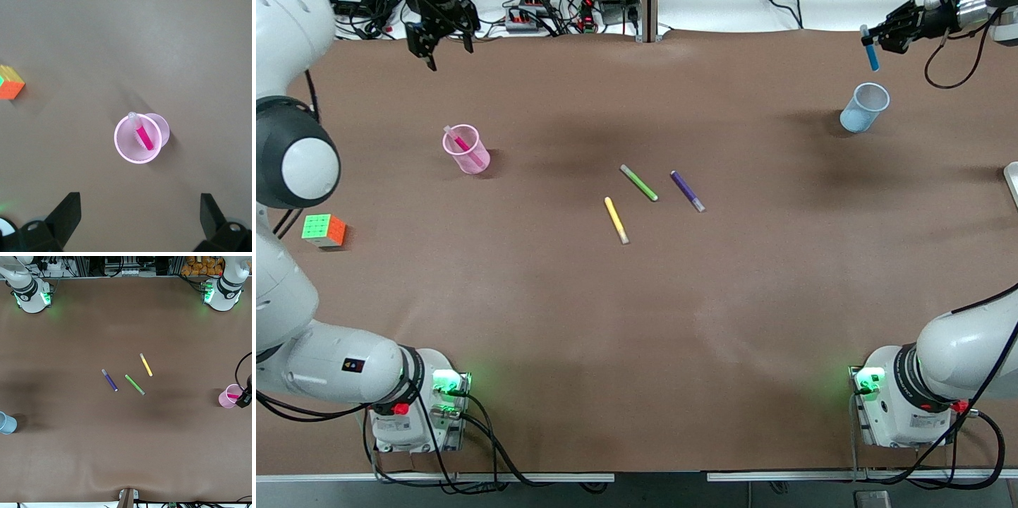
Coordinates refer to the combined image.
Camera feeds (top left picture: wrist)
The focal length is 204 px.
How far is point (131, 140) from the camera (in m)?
0.43
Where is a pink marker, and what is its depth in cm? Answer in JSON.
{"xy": [144, 137], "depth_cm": 39.7}
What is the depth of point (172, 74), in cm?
42.8
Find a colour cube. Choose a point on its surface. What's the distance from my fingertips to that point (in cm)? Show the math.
Where the fingertips would meet: at (140, 205), depth ≈ 16.4 cm
Colour cube: at (3, 82), depth ≈ 46.8 cm
Ahead = object depth − fingertip depth = 46.8 − 16.4 = 30.4 cm
Right of the fingertips ≈ -33.7 cm
Down from the fingertips ≈ -16.9 cm
Distance = √(ahead² + right² + down²) = √(30.4² + (-33.7)² + (-16.9)²) = 48.4 cm
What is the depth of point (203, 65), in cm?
41.0
